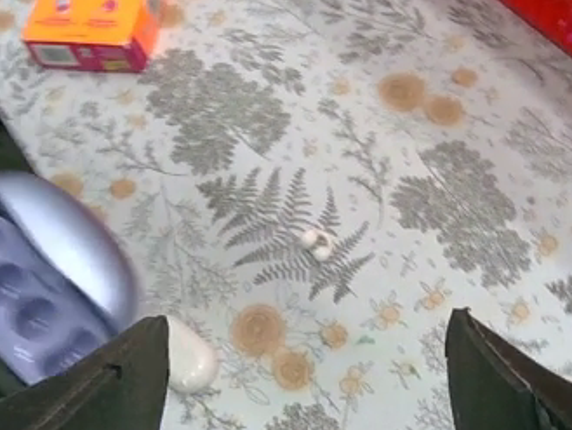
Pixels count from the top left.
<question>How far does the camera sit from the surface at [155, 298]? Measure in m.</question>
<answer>Around 0.53 meters.</answer>
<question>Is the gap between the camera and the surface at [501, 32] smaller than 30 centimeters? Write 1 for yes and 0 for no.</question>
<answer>0</answer>
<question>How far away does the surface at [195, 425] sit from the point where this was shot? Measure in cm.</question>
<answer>It's 48 centimeters away.</answer>
